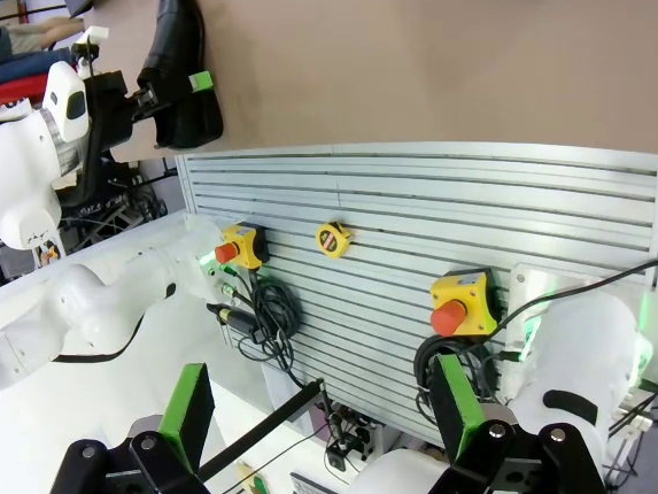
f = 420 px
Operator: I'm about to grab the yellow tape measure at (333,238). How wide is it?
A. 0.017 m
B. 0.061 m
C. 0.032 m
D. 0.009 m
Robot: B.
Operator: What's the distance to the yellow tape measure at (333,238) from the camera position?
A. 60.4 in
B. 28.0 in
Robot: B.
